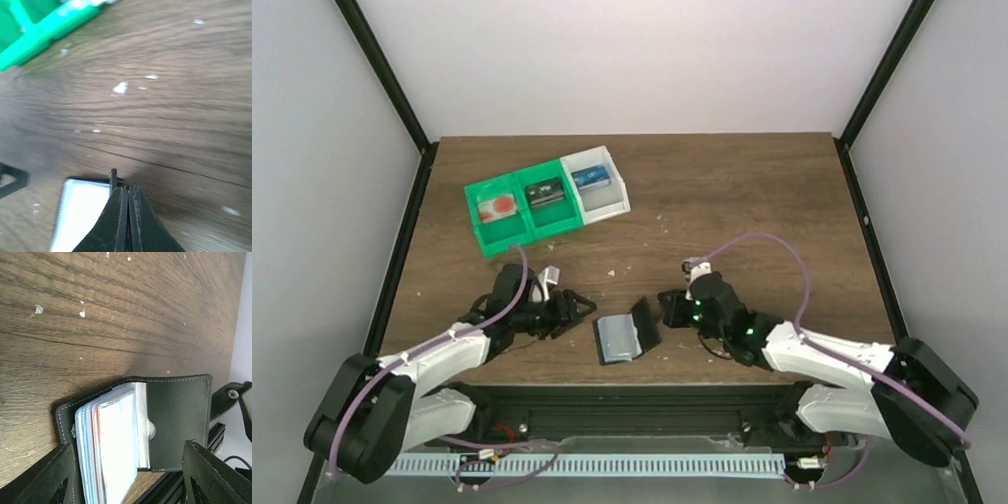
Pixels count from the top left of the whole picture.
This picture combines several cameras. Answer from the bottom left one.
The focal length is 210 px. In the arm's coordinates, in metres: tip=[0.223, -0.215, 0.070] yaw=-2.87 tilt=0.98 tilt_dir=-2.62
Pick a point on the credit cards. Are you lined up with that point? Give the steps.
Credit cards: at (115, 445)
Spot straight below the gripper: (47, 422)
Offset right in the image: about 0.041 m
Offset up in the image: about -0.030 m
Image right, in the arm's axes = (cos(yaw), sin(yaw)) = (cos(-2.87), sin(-2.87)) = (-0.963, -0.268)
Image up, in the arm's axes = (-sin(yaw), cos(yaw)) = (0.268, -0.963)
Move = offset right * image right + offset up * image up = 0.041 * (-0.963, -0.268) + (-0.030) * (0.268, -0.963) = (-0.048, 0.018) m
Target = tip + move = (0.223, -0.215) + (-0.048, 0.018) = (0.175, -0.197) m
Distance to move = sqrt((-0.048)^2 + 0.018^2) = 0.051 m
Lined up (within 0.02 m)? 0.051 >= 0.02, so no
